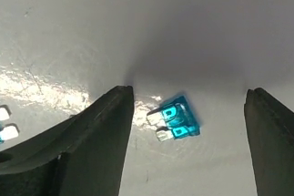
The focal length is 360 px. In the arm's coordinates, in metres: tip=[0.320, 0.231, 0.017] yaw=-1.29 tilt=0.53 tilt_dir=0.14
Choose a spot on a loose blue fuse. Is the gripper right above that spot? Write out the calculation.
Loose blue fuse: pixel (175, 118)
Where the gripper would land: (181, 92)
Gap right in the image ≈ -0.003 m
Gap up in the image ≈ -0.013 m
Image right, in the arm's axes = (cos(yaw), sin(yaw)) = (cos(-1.29), sin(-1.29)) = (0.277, -0.961)
Image up, in the arm's axes = (-sin(yaw), cos(yaw)) = (0.961, 0.277)
Move = gap right * image right + gap up * image up = -0.003 * (0.277, -0.961) + (-0.013) * (0.961, 0.277) = (-0.013, -0.001) m
New position = tip + move = (0.320, 0.231) + (-0.013, -0.001) = (0.307, 0.230) m
Length of the move = sqrt((-0.013)^2 + (-0.001)^2) = 0.013 m
Lined up (within 0.02 m)? 0.013 < 0.02, so yes
